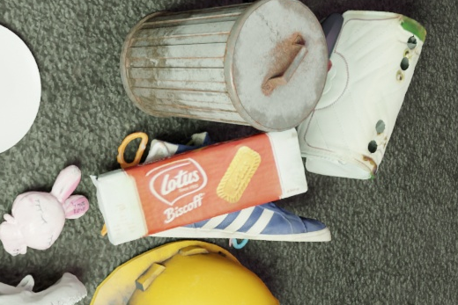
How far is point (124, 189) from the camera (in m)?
0.90
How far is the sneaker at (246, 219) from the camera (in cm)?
94.0
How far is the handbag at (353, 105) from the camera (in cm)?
101.3
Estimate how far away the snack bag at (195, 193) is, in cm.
86.7
